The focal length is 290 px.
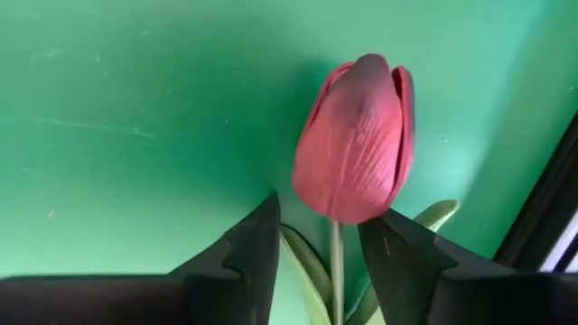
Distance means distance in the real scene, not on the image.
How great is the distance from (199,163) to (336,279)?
0.070m

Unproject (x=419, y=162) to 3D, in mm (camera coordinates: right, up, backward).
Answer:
(49, -1, -110)

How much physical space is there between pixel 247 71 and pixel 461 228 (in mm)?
109

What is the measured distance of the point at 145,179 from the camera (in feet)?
0.314

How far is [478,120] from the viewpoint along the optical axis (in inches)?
4.21

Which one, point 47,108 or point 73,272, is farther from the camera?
point 73,272

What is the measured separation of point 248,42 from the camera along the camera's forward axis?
8.5 cm

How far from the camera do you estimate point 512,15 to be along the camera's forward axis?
0.310 ft

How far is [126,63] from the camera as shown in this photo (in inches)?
3.23

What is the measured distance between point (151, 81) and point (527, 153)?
14.0 centimetres

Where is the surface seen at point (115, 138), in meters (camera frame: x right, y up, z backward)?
(-0.053, 0.007, -0.089)

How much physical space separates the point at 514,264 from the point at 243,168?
130 millimetres

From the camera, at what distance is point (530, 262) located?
12.8 centimetres

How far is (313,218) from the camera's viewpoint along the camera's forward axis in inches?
4.38

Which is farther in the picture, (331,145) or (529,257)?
(529,257)

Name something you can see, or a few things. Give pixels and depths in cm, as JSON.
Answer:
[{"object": "stem", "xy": [336, 262], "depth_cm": 11.5}, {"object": "dull pink-red tulip", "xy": [355, 135], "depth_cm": 7.3}]

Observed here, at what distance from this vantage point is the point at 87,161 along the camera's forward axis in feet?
0.296
